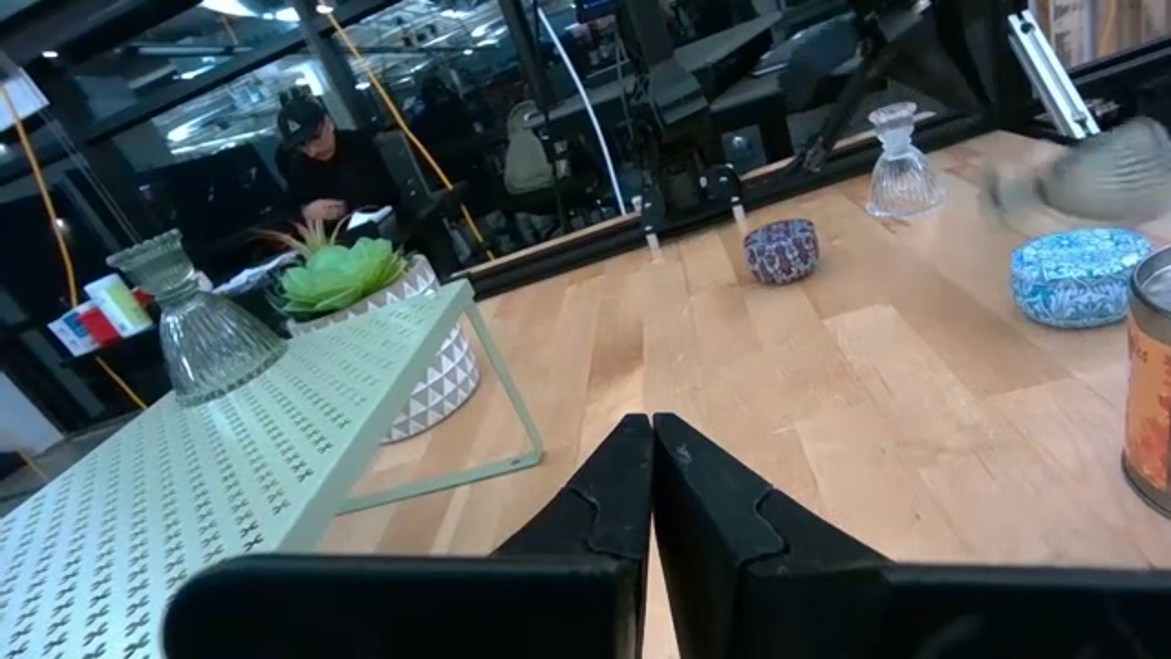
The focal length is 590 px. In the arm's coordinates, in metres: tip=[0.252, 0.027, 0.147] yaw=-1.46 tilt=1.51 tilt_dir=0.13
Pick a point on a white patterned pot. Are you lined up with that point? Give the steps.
White patterned pot: at (445, 387)
Going straight down, the gripper lands: below the image
Error right in the image ≈ -0.197 m
Error up in the image ≈ 0.374 m
Image right, in the arm's axes = (cos(yaw), sin(yaw)) = (cos(-1.46), sin(-1.46)) = (0.111, -0.994)
Image up, in the arm's axes = (-sin(yaw), cos(yaw)) = (0.994, 0.111)
Move = error right × image right + error up × image up = -0.197 × (0.111, -0.994) + 0.374 × (0.994, 0.111) = (0.350, 0.237) m
Goal = tip + move = (0.252, 0.027) + (0.350, 0.237) = (0.602, 0.264) m
Length of the move = √(0.350² + 0.237²) = 0.423 m
Lined up (within 0.02 m)? 0.423 ≥ 0.02, so no
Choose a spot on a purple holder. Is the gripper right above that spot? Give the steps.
Purple holder: at (782, 253)
Going straight down, the gripper lands: below the image
Error right in the image ≈ 0.119 m
Error up in the image ≈ 0.401 m
Image right, in the arm's axes = (cos(yaw), sin(yaw)) = (cos(-1.46), sin(-1.46)) = (0.111, -0.994)
Image up, in the arm's axes = (-sin(yaw), cos(yaw)) = (0.994, 0.111)
Move = error right × image right + error up × image up = 0.119 × (0.111, -0.994) + 0.401 × (0.994, 0.111) = (0.412, -0.074) m
Goal = tip + move = (0.252, 0.027) + (0.412, -0.074) = (0.664, -0.047) m
Length of the move = √(0.412² + (-0.074)²) = 0.419 m
Lined up (within 0.02 m)? 0.419 ≥ 0.02, so no
